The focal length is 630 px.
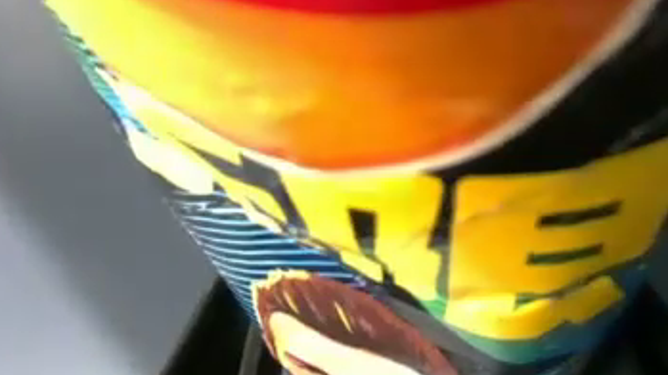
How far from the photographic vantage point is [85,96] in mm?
256

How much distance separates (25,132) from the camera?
0.252 metres

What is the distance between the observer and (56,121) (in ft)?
0.828

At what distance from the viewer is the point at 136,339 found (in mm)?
197

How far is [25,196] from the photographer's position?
0.236 meters

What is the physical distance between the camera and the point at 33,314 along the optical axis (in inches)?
8.23

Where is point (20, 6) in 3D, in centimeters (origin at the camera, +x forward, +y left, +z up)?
(29.1, 13.6, 7.8)

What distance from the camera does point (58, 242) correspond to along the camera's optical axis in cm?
22.2

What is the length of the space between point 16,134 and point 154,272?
0.090 m

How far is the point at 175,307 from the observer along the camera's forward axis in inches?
7.92

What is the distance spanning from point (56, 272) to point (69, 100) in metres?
0.075

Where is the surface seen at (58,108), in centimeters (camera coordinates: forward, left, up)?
(25.6, 10.7, 3.0)

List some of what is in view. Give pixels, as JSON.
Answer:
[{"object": "can", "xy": [410, 190]}]
